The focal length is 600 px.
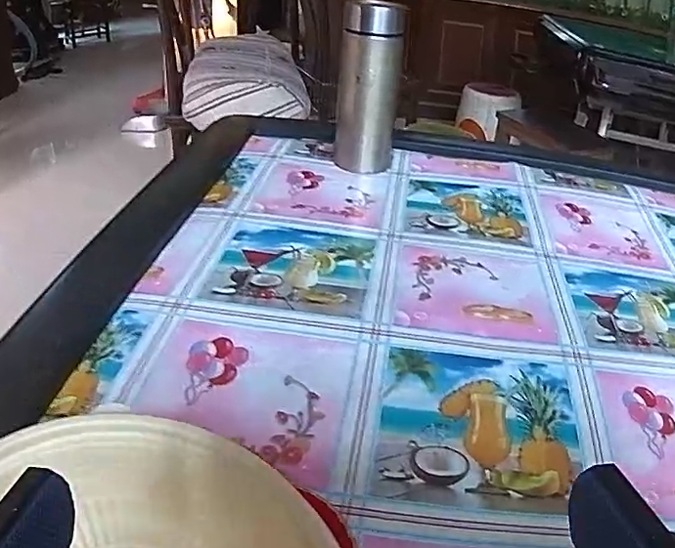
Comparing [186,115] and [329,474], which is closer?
[329,474]

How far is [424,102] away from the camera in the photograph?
10.396 feet

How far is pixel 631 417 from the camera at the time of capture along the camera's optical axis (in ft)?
1.14

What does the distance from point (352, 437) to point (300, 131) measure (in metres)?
0.51

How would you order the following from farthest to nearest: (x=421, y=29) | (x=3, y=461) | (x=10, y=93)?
(x=10, y=93) > (x=421, y=29) > (x=3, y=461)

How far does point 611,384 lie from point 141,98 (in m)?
3.34

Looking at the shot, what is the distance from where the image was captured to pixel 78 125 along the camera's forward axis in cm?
308.5

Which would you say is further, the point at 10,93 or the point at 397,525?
the point at 10,93

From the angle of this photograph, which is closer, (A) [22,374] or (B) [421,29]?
(A) [22,374]

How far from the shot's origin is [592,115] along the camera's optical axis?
2.15 m

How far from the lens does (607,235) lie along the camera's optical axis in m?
0.57

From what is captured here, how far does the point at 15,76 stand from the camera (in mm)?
3743

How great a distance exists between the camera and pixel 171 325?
15.99 inches

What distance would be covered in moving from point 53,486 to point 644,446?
1.114 feet

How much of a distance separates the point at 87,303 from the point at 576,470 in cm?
35.3

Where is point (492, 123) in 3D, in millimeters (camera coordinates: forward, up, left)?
(2400, 627, -645)

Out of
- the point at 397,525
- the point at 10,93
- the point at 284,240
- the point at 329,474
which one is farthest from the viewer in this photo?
the point at 10,93

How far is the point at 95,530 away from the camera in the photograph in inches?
7.73

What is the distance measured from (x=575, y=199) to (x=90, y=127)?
297.5 centimetres

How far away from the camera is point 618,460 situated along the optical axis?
318 mm

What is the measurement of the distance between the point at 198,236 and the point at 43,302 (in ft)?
0.49

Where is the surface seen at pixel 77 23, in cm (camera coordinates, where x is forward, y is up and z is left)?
(493.8, 237.0, 240.9)

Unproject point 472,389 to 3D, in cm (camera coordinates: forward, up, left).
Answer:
(37.0, -7.2, -8.5)
